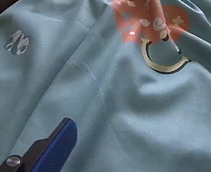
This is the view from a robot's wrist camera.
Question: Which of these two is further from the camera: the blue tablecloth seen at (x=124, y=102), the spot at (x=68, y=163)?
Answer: the blue tablecloth seen at (x=124, y=102)

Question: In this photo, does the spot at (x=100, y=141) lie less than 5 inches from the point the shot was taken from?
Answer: nope

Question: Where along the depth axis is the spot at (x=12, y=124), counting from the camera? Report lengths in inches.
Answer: 7.3 inches

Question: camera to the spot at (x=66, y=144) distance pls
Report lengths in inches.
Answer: 4.3 inches

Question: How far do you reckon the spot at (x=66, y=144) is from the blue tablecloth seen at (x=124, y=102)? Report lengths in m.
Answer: 0.101 metres

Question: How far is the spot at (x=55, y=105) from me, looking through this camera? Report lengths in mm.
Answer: 198 millimetres

